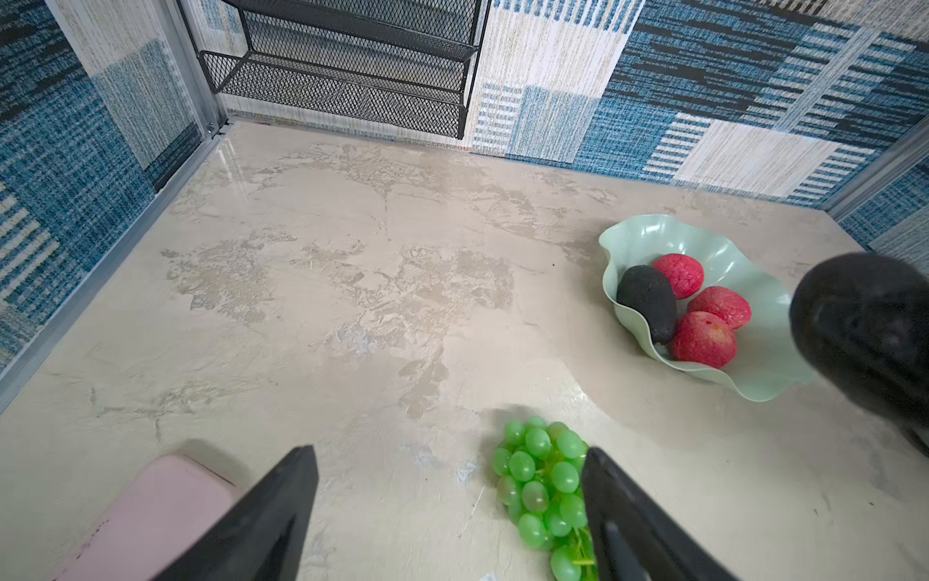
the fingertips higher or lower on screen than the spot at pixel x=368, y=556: Higher.
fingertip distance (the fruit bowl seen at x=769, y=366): 17 inches.
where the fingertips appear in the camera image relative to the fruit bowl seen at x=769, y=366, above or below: Below.
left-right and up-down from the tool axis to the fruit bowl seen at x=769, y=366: Right by 14 inches, then down by 6 inches.
